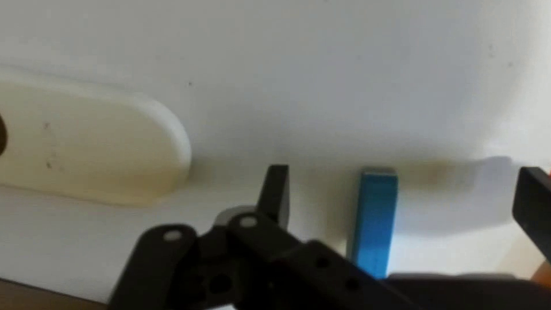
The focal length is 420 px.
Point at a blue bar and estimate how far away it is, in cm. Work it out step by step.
Location: (374, 219)
Opposite edges: (354, 218), (394, 225)
Size in the image = sqrt((394 - 354)**2 + (225 - 218)**2) = 41 px
True size ~ 1.6 cm
Depth = focal length * true size / size in the image = 420 * 1.6 / 41 = 16.4 cm
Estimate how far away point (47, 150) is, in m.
0.155
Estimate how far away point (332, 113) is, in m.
0.157
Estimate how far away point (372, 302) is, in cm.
7.8
